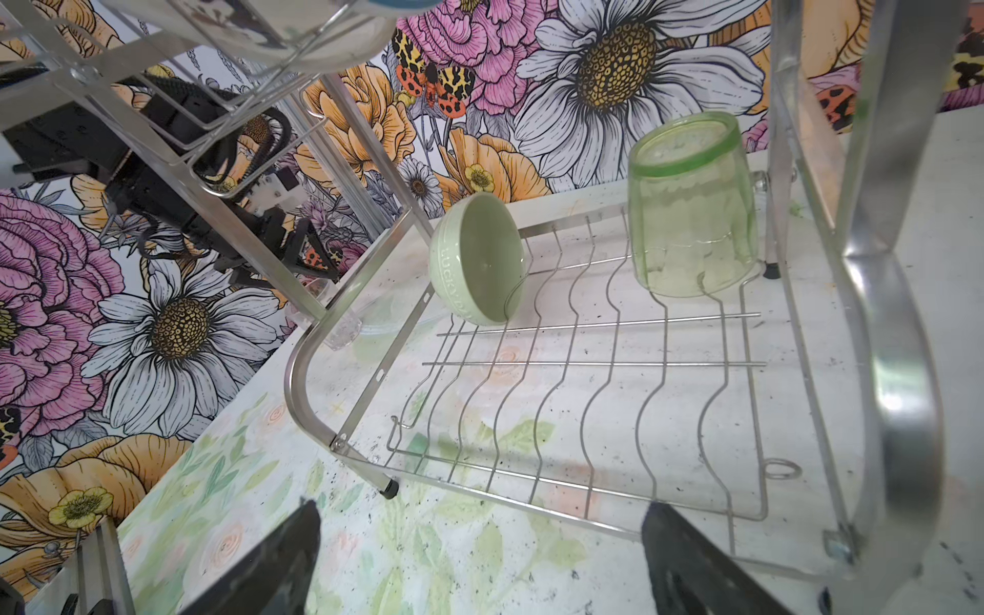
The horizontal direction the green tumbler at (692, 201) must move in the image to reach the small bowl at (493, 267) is left.
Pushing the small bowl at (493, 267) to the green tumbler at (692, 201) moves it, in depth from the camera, closer
